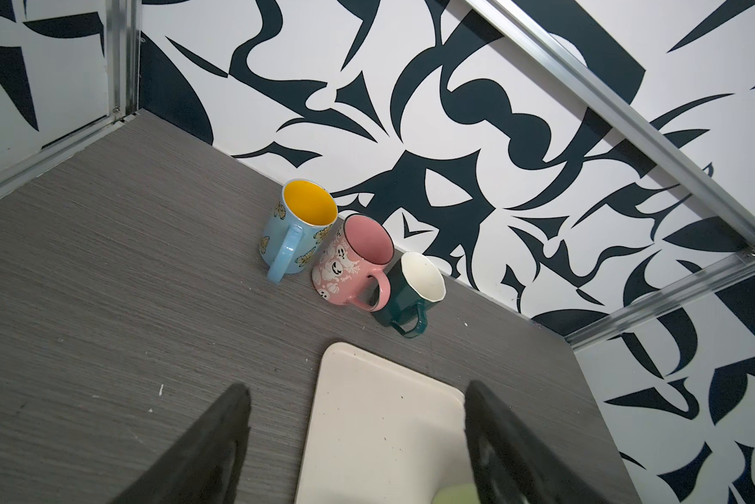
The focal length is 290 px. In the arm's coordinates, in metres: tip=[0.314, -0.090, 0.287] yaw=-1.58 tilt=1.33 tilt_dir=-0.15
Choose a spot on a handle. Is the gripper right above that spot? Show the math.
Handle: pixel (284, 256)
Going straight down, the gripper lands: below the picture
Gap right in the picture ≈ 0.009 m
Gap up in the picture ≈ 0.213 m
Picture right, in the arm's axes = (cos(yaw), sin(yaw)) = (cos(-1.58), sin(-1.58)) = (-0.009, -1.000)
Picture up, in the arm's axes = (-sin(yaw), cos(yaw)) = (1.000, -0.009)
Move = gap right · picture right + gap up · picture up = 0.009 · (-0.009, -1.000) + 0.213 · (1.000, -0.009) = (0.213, -0.011) m
Target = tip + move = (0.314, -0.090) + (0.213, -0.011) = (0.527, -0.101) m
Length of the move = √(0.213² + (-0.011)²) = 0.213 m
Lined up (within 0.02 m)? 0.213 ≥ 0.02, so no
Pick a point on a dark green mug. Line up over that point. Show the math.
Dark green mug: pixel (413, 293)
Going straight down, the gripper lands: below the picture
Gap right in the picture ≈ 0.194 m
Gap up in the picture ≈ 0.215 m
Picture right, in the arm's axes = (cos(yaw), sin(yaw)) = (cos(-1.58), sin(-1.58)) = (-0.009, -1.000)
Picture up, in the arm's axes = (-sin(yaw), cos(yaw)) = (1.000, -0.009)
Move = gap right · picture right + gap up · picture up = 0.194 · (-0.009, -1.000) + 0.215 · (1.000, -0.009) = (0.213, -0.196) m
Target = tip + move = (0.314, -0.090) + (0.213, -0.196) = (0.527, -0.286) m
Length of the move = √(0.213² + (-0.196)²) = 0.289 m
Already lined up (within 0.02 m)? 0.289 ≥ 0.02, so no
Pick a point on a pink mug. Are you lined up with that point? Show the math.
Pink mug: pixel (356, 258)
Going straight down, the gripper lands: below the picture
Gap right in the picture ≈ 0.098 m
Gap up in the picture ≈ 0.231 m
Picture right, in the arm's axes = (cos(yaw), sin(yaw)) = (cos(-1.58), sin(-1.58)) = (-0.009, -1.000)
Picture up, in the arm's axes = (-sin(yaw), cos(yaw)) = (1.000, -0.009)
Move = gap right · picture right + gap up · picture up = 0.098 · (-0.009, -1.000) + 0.231 · (1.000, -0.009) = (0.230, -0.100) m
Target = tip + move = (0.314, -0.090) + (0.230, -0.100) = (0.544, -0.190) m
Length of the move = √(0.230² + (-0.100)²) = 0.251 m
Lined up (within 0.02 m)? 0.251 ≥ 0.02, so no
